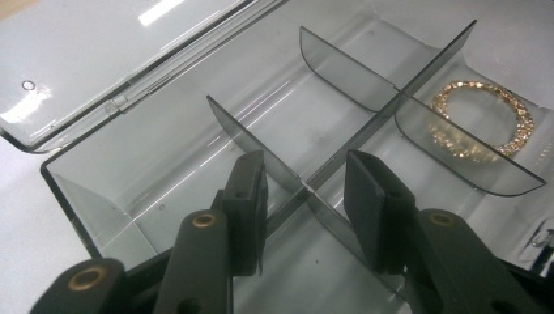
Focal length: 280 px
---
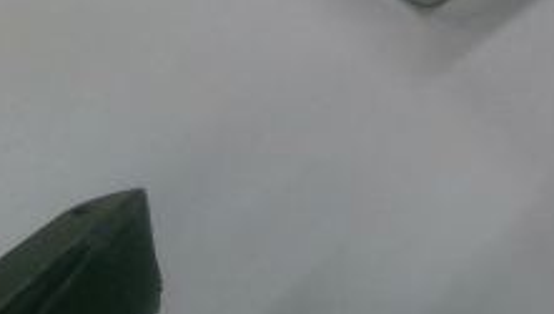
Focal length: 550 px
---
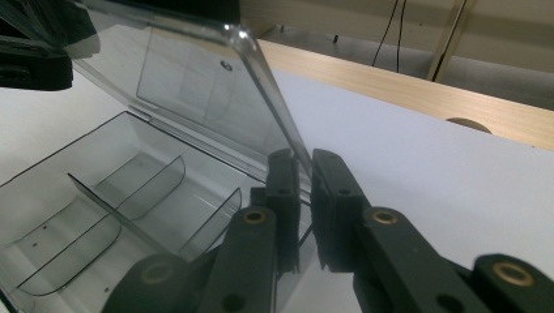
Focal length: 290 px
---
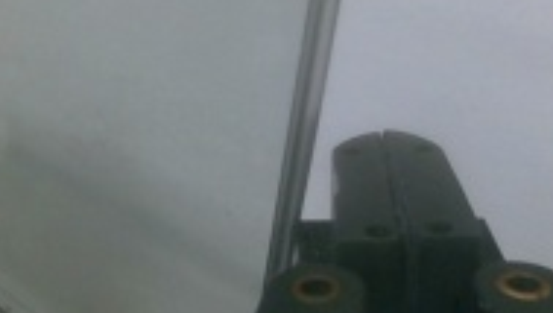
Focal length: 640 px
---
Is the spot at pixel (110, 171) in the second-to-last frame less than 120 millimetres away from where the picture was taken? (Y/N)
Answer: N
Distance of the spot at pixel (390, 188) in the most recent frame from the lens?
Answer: The camera is 90 millimetres from the spot at pixel (390, 188) in the most recent frame.
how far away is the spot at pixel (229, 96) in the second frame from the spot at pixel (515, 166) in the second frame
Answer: Estimated: 87 millimetres.
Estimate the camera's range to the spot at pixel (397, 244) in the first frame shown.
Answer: It's roughly 69 millimetres from the lens.
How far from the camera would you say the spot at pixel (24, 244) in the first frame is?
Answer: It's about 126 millimetres away.
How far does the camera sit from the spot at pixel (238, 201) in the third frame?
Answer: The camera is 199 millimetres from the spot at pixel (238, 201) in the third frame.
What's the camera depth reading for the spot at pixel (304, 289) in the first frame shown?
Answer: 110 millimetres, roughly.
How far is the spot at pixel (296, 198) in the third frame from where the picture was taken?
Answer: Maybe 77 millimetres.
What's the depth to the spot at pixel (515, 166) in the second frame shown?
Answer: It's about 139 millimetres away.
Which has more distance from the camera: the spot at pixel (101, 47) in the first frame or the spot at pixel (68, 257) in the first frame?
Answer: The spot at pixel (101, 47) in the first frame is further.
